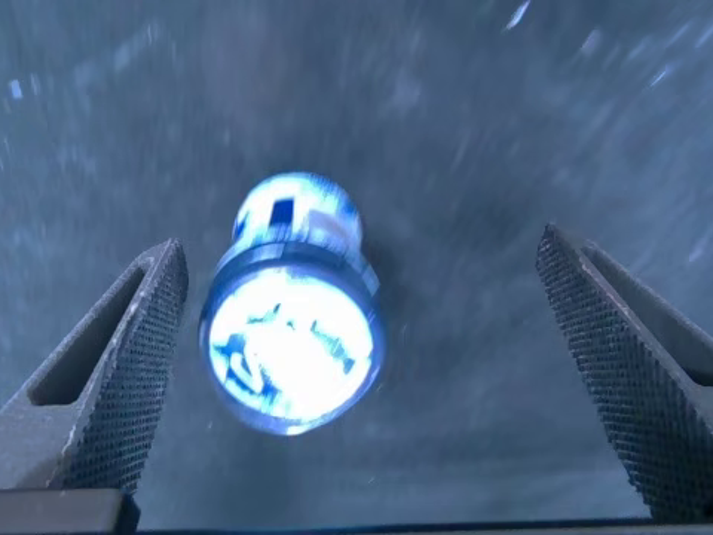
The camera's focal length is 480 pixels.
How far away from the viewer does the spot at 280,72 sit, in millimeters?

It's roughly 162 mm from the lens.

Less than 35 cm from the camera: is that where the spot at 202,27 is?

Yes.

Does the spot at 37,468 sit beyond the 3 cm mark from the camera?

Yes.

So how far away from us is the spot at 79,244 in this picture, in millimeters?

179 mm from the camera.

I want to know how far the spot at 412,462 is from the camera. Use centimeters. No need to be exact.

Maybe 25 cm.

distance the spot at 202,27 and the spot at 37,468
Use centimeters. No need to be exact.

They're about 14 cm apart.

